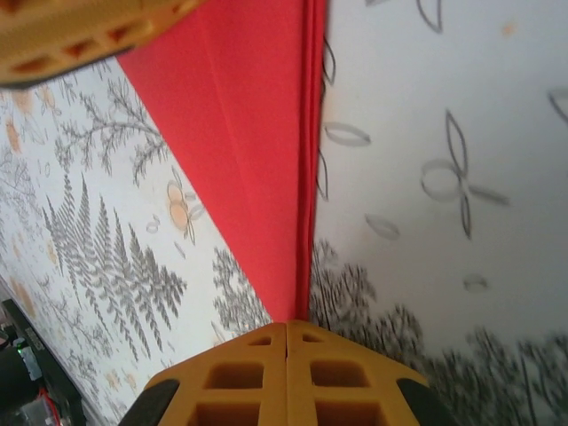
Prompt: Estimate the distance between the camera and the spot at pixel column 198, row 226. I need it in cm.
Response: 11.4

Prompt: How long would a straight line from the spot at pixel column 541, row 77 to the spot at pixel column 265, row 111 be? I need it in cm.
Response: 5.1

Prompt: Quick one: the spot at pixel column 541, row 77 or the spot at pixel column 300, row 180, which is farther out from the camera?
Response: spot at pixel column 300, row 180

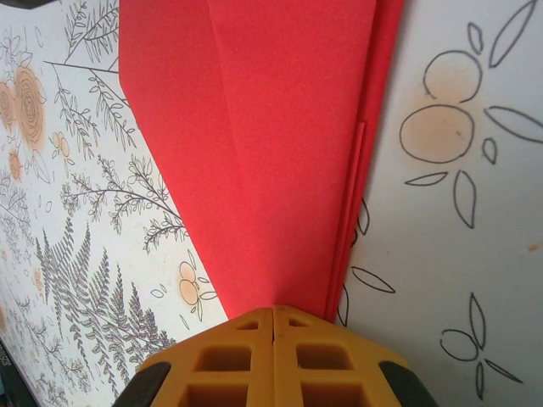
Prompt: Estimate the distance between the camera and the spot at pixel column 21, row 14. I need it in cm.
Response: 17.1

Prompt: How long would a straight line from the spot at pixel column 50, row 343 to the spot at pixel column 21, row 14 be? I need it in cm.
Response: 21.6

Prompt: Quick one: the spot at pixel column 265, row 163 or the spot at pixel column 50, row 343, which is farther out from the camera?
Response: spot at pixel column 50, row 343

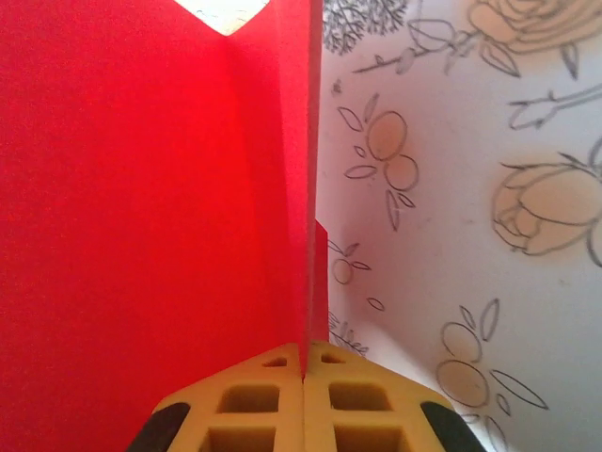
Prompt: Estimate the distance between the camera and the spot at pixel column 426, row 273. I need it in cm.
Response: 8.9

Prompt: How long would a straight line from the spot at pixel column 476, row 155 to the spot at pixel column 370, row 105 be? I need it in cm.
Response: 3.1

Prompt: Quick one: the spot at pixel column 339, row 22 or the spot at pixel column 476, row 155, which is farther out from the camera?
Response: spot at pixel column 339, row 22

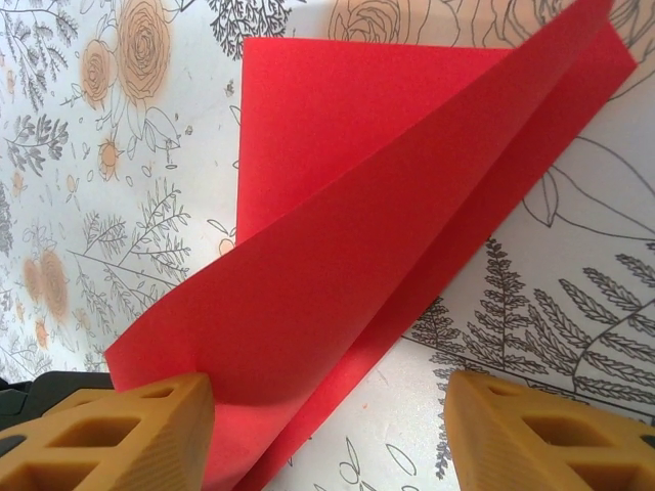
Prompt: Estimate the distance between the camera and the spot at pixel column 211, row 18. I need it in cm.
Response: 12.8

Prompt: How long would a straight line from the spot at pixel column 533, row 314 to the spot at pixel column 378, row 455 be? I need it in cm.
Response: 6.0

Prompt: Quick one: the spot at pixel column 378, row 455 or the spot at pixel column 533, row 314, which is farther out from the camera?
Response: spot at pixel column 378, row 455

